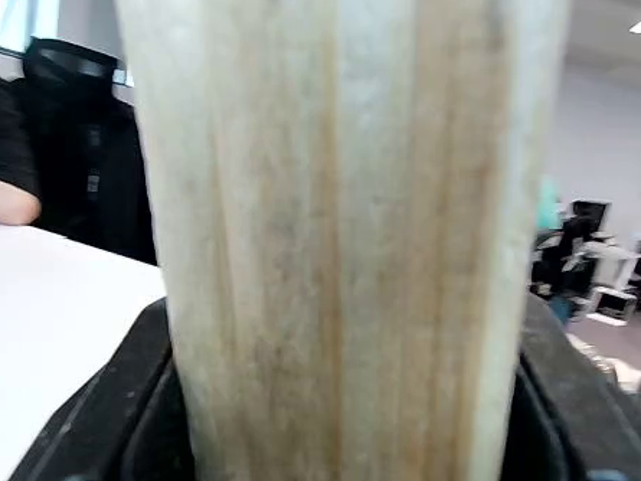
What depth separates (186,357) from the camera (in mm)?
59

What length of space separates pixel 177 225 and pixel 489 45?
0.041 m

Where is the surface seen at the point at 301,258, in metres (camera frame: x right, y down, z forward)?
(-0.002, 0.002, 0.053)

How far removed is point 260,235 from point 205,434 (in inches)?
1.20

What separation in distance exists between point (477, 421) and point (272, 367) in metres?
0.027

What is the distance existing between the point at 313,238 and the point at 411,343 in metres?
0.018

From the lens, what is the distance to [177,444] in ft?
0.196

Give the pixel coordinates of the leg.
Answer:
(333, 242)

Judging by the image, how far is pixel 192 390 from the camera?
60 mm

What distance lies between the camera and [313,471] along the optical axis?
0.192ft

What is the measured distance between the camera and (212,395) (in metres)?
0.059

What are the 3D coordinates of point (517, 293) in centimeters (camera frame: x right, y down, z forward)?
(2.4, 0.7, 5.3)

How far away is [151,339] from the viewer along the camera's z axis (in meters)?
0.064

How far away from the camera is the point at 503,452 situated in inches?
2.29

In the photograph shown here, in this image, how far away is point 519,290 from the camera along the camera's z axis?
5.3 centimetres
